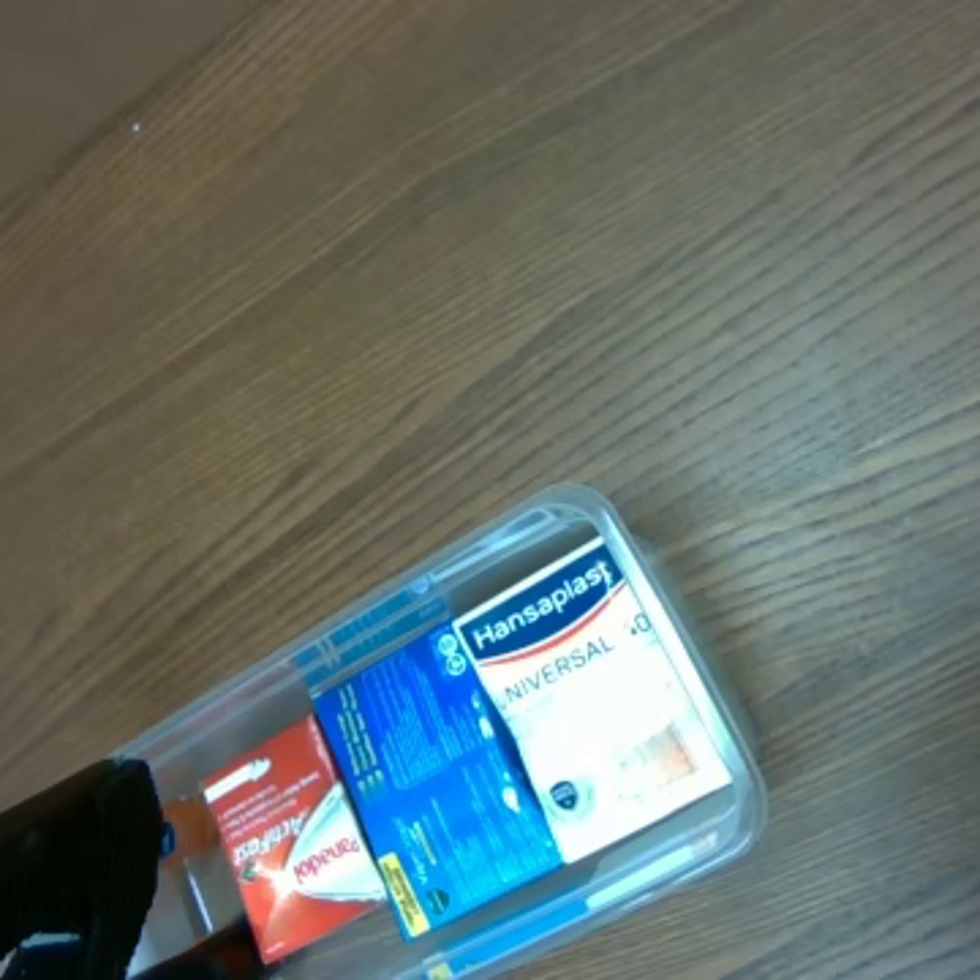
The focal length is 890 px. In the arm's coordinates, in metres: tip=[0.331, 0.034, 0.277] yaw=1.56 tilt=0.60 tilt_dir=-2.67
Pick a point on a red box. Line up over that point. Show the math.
Red box: pixel (276, 793)
Going straight down, the gripper lands at: (783, 635)
Error right in the image ≈ -0.223 m
Error up in the image ≈ -0.075 m
Image right, in the arm's axes = (cos(yaw), sin(yaw)) = (cos(1.56), sin(1.56)) = (0.011, 1.000)
Image up, in the arm's axes = (-sin(yaw), cos(yaw)) = (-1.000, 0.011)
Move = error right × image right + error up × image up = -0.223 × (0.011, 1.000) + (-0.075) × (-1.000, 0.011) = (0.073, -0.224) m
Target = tip + move = (0.331, 0.034) + (0.073, -0.224) = (0.404, -0.190) m
Distance to move = √(0.073² + (-0.224)²) = 0.236 m
Lined up to begin with (within 0.02 m)? 0.236 ≥ 0.02, so no
